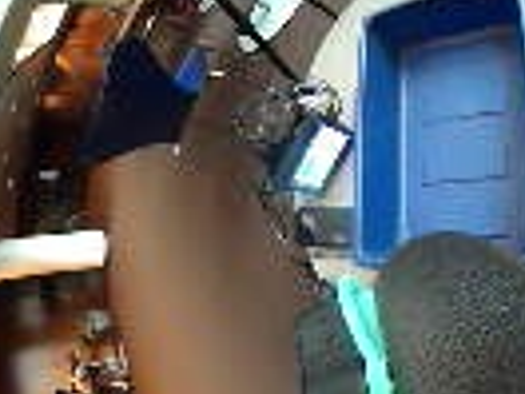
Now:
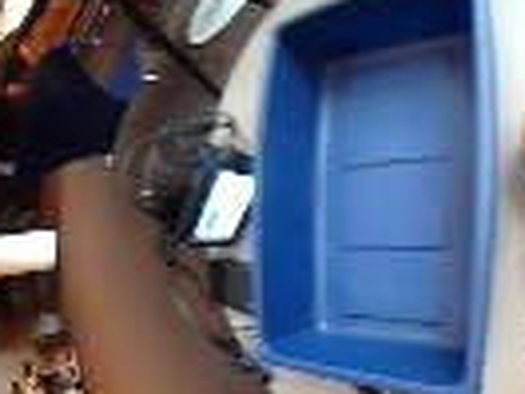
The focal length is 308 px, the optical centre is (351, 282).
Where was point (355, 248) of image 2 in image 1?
[433, 183]
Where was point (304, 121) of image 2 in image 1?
[389, 88]
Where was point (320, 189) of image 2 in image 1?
[402, 139]
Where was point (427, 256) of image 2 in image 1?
[492, 184]
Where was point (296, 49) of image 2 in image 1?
[381, 34]
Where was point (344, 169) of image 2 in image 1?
[421, 124]
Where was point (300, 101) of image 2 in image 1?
[385, 73]
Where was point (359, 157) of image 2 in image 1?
[433, 115]
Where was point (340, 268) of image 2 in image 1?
[420, 199]
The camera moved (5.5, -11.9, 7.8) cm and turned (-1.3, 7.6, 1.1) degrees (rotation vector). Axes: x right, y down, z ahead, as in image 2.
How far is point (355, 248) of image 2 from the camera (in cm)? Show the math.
Same point in image 1: (433, 183)
Lens distortion: too large to triangulate
Estimated depth ~ 37.3 cm
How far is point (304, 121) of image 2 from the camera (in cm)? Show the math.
Same point in image 1: (389, 88)
Lens distortion: too large to triangulate
Estimated depth ~ 35.3 cm
